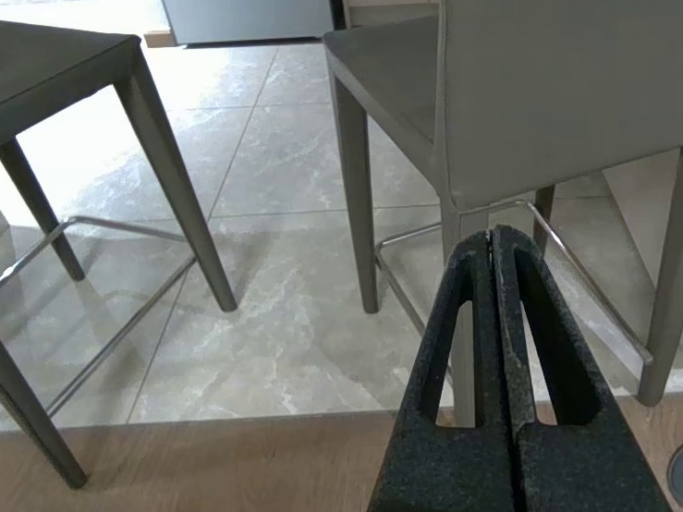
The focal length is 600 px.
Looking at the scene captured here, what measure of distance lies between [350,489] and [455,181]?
1.898ft

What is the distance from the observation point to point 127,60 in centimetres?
91.3

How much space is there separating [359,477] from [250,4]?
1871mm

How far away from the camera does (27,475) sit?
41.07 inches

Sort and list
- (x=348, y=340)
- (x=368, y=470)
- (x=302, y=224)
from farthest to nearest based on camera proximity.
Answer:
(x=302, y=224) → (x=348, y=340) → (x=368, y=470)

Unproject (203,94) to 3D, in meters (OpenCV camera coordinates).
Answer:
(-0.437, -0.527, 2.061)

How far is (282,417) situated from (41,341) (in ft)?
1.79

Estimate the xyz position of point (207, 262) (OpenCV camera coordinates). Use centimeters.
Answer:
(-24.2, 1.3, 116.9)

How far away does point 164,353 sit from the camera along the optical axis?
3.947ft

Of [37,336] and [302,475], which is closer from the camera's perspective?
[302,475]

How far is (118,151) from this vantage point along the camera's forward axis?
183.8 cm

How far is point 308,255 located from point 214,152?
57.5cm

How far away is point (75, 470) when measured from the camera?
0.99 m

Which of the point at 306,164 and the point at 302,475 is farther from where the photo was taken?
the point at 306,164

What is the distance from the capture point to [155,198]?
1.62 meters

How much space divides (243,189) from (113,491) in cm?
81.9

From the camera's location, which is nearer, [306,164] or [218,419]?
[218,419]

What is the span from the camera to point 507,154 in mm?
533

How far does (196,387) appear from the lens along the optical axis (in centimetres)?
112.6

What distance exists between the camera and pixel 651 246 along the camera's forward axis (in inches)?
40.25

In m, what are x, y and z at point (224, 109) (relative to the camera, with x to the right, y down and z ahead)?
(-0.355, -0.458, 1.962)

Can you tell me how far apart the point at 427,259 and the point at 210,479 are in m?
0.61

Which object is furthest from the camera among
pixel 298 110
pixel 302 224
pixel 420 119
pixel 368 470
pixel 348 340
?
pixel 298 110
